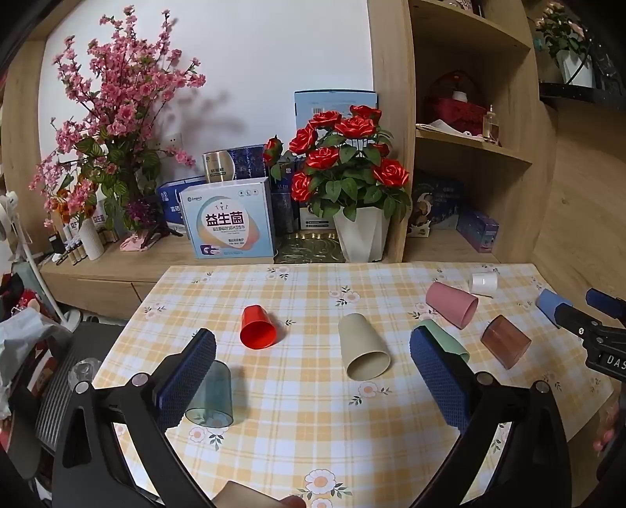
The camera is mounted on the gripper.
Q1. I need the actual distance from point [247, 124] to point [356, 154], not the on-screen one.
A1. 57 cm

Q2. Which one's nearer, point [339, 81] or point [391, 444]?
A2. Point [391, 444]

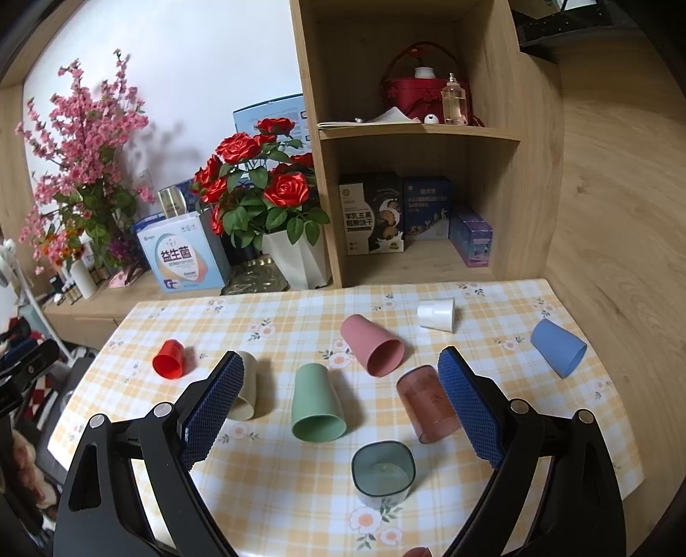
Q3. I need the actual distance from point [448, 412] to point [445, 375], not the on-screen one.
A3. 22 cm

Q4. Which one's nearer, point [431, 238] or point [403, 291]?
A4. Point [403, 291]

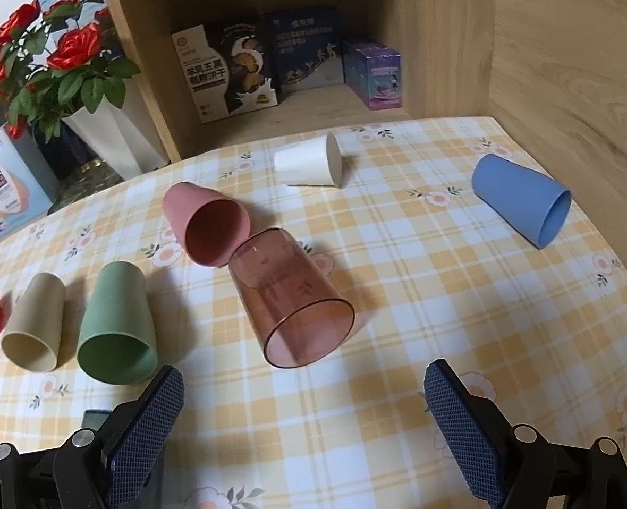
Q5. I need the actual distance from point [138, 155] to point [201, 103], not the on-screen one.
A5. 21 cm

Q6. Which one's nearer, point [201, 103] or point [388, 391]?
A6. Point [388, 391]

